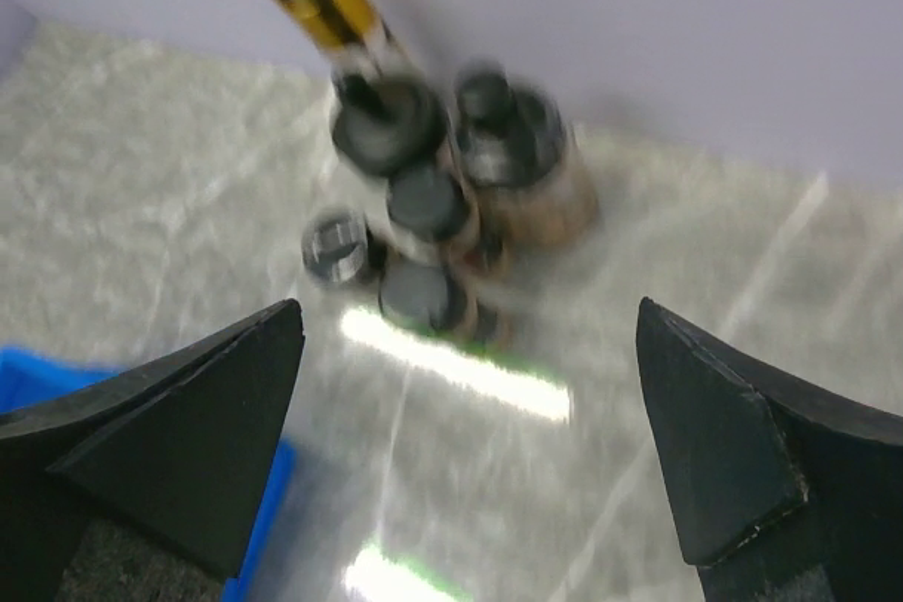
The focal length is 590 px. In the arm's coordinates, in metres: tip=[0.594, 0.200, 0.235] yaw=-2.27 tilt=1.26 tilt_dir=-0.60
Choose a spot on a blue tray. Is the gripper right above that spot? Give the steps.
Blue tray: pixel (31, 378)
Spot straight below the gripper: (589, 401)
Gap right in the image ≈ -0.368 m
Gap up in the image ≈ 0.016 m
Image right, in the arm's axes = (cos(yaw), sin(yaw)) = (cos(-2.27), sin(-2.27)) = (-0.644, -0.765)
Image up, in the arm's axes = (-sin(yaw), cos(yaw)) = (0.765, -0.644)
Move = gap right × image right + gap up × image up = -0.368 × (-0.644, -0.765) + 0.016 × (0.765, -0.644) = (0.249, 0.271) m
New position = tip + move = (0.594, 0.200) + (0.249, 0.271) = (0.843, 0.471) m
Length of the move = √(0.249² + 0.271²) = 0.368 m
Lined up (within 0.02 m)? 0.368 ≥ 0.02, so no
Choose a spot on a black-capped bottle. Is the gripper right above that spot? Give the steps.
Black-capped bottle: pixel (519, 157)
Spot straight below the gripper: (589, 401)
Gap right in the image ≈ -0.012 m
Gap up in the image ≈ 0.103 m
Image right, in the arm's axes = (cos(yaw), sin(yaw)) = (cos(-2.27), sin(-2.27)) = (-0.644, -0.765)
Image up, in the arm's axes = (-sin(yaw), cos(yaw)) = (0.765, -0.644)
Move = gap right × image right + gap up × image up = -0.012 × (-0.644, -0.765) + 0.103 × (0.765, -0.644) = (0.087, -0.057) m
New position = tip + move = (0.594, 0.200) + (0.087, -0.057) = (0.681, 0.143) m
Length of the move = √(0.087² + (-0.057)²) = 0.104 m
Lined up (within 0.02 m)? 0.104 ≥ 0.02, so no
